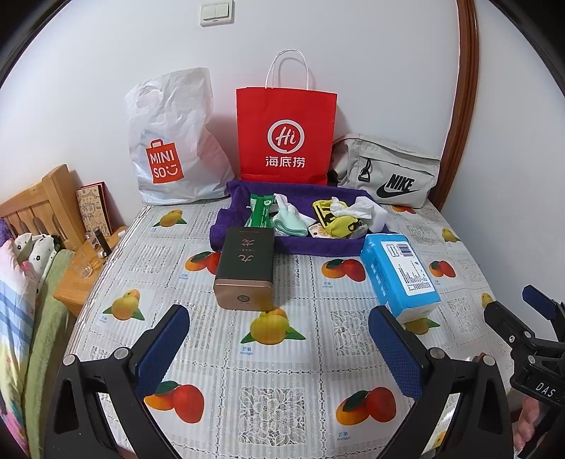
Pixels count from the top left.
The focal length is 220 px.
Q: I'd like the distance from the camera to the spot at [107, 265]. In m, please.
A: 0.345 metres
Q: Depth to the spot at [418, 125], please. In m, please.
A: 0.529 metres
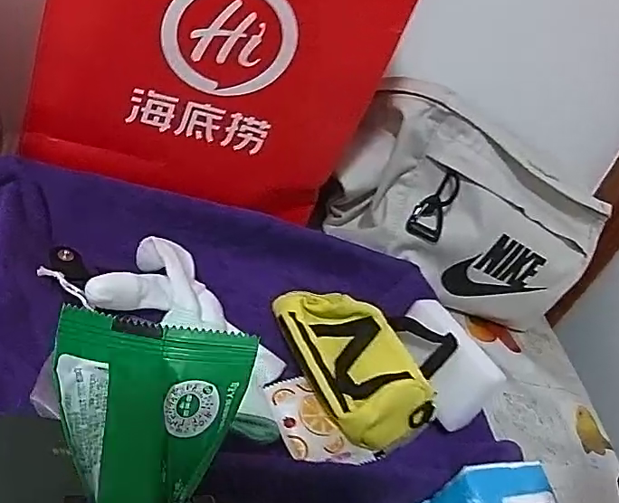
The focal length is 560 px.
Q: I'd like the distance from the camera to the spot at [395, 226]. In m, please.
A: 0.470 metres
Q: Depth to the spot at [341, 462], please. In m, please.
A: 0.270 metres
